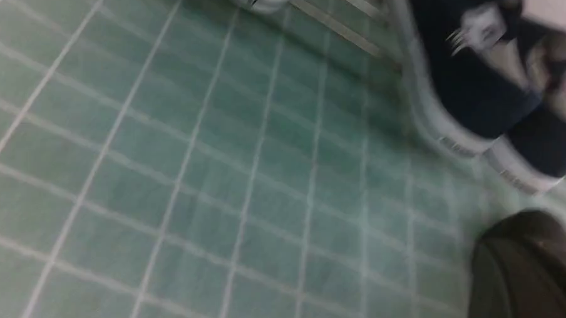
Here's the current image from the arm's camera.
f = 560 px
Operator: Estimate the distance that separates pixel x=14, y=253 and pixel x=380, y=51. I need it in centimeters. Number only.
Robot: 34.0
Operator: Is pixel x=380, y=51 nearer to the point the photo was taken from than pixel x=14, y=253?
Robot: Nope
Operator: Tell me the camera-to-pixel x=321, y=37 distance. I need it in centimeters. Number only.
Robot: 46.3
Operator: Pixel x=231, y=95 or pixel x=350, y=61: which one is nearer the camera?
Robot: pixel x=231, y=95
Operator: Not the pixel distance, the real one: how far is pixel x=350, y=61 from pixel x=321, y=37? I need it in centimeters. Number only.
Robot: 3.1
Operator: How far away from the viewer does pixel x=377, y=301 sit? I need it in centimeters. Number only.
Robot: 35.7
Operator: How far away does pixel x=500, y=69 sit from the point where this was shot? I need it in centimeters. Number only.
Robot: 37.2
